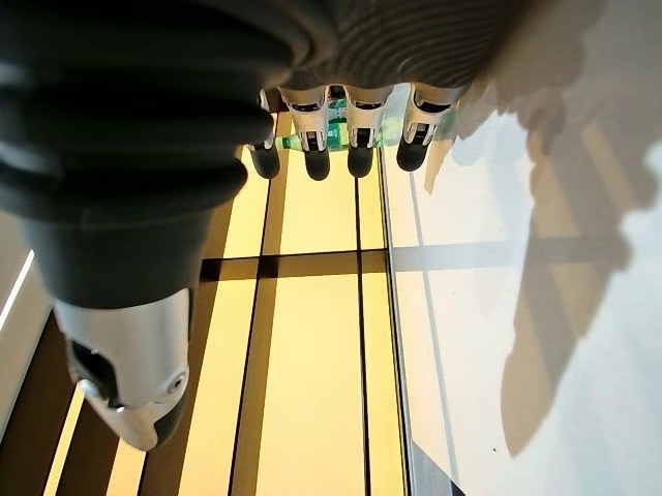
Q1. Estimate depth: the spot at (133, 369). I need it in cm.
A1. 6.7cm

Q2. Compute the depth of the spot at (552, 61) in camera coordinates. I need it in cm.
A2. 6.2cm

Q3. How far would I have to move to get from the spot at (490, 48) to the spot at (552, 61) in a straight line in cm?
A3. 1.6cm

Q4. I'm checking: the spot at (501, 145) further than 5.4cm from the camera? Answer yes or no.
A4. yes

